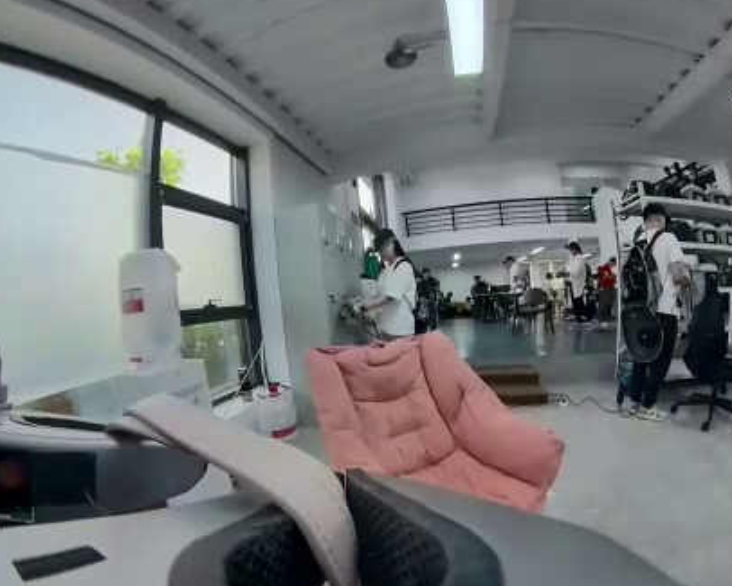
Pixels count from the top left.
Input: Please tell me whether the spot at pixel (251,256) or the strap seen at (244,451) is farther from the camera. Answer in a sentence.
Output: From the camera's viewpoint, the farther of the spot at pixel (251,256) and the strap seen at (244,451) is the spot at pixel (251,256).
